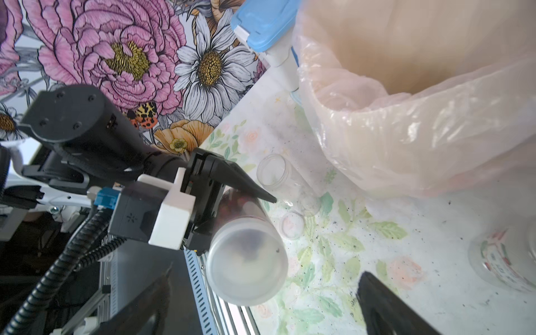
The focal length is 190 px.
To center on the loose lid at pixel (291, 225), the arm must translate right.
Measured against the claw, the translucent-white lid at pixel (246, 261) lies left.
In camera coordinates, the translucent-white lid at pixel (246, 261) has a depth of 12.2 cm.
Ignoring sideways offset, the loose lid at pixel (291, 225) is ahead of the fingertips along the tool axis by 26.8 cm.
